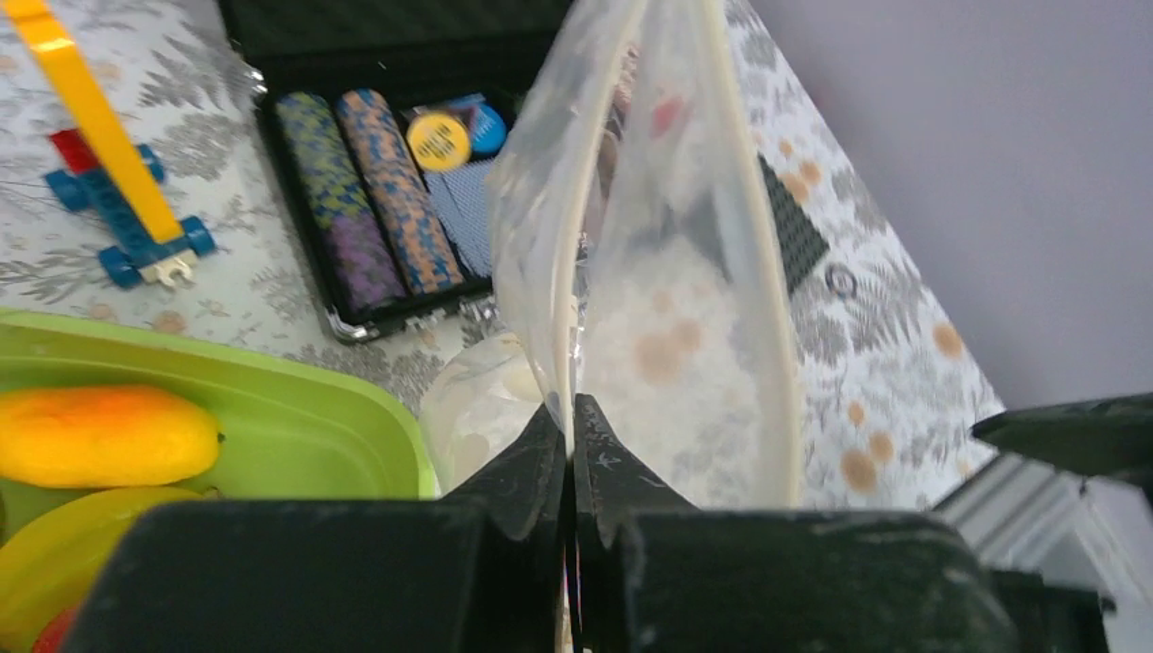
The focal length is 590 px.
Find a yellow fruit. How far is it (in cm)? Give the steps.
Location: (109, 436)
Edge pixels: (109, 387), (109, 486)
Apparent size = 486 - 387 = 99 px
Physical size ≈ 5.3 cm
Distance = focal length · physical size / apparent size = 590 · 5.3 / 99 = 31.6 cm
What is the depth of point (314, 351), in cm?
40.8
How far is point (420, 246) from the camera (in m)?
0.412
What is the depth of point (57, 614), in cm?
27.8
